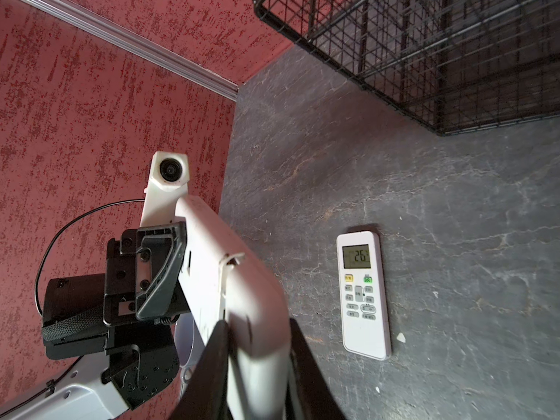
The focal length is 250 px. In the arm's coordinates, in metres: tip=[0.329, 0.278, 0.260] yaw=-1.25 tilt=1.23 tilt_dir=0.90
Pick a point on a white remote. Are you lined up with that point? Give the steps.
White remote: pixel (362, 296)
Spot straight below the gripper: (250, 334)
Error right in the picture ≈ -0.108 m (measured parallel to the ground, though from here the point appears right of the landing spot)
Error up in the picture ≈ 0.025 m
Picture right, in the arm's axes = (cos(yaw), sin(yaw)) = (cos(-1.25), sin(-1.25)) = (0.315, -0.949)
Picture up, in the arm's axes = (-sin(yaw), cos(yaw)) = (0.949, 0.315)
Move = error right × picture right + error up × picture up = -0.108 × (0.315, -0.949) + 0.025 × (0.949, 0.315) = (-0.010, 0.110) m
New position = tip + move = (0.329, 0.278) + (-0.010, 0.110) = (0.319, 0.388) m
Length of the move = √((-0.010)² + 0.110²) = 0.110 m
Lined up (within 0.02 m)? 0.110 ≥ 0.02, so no
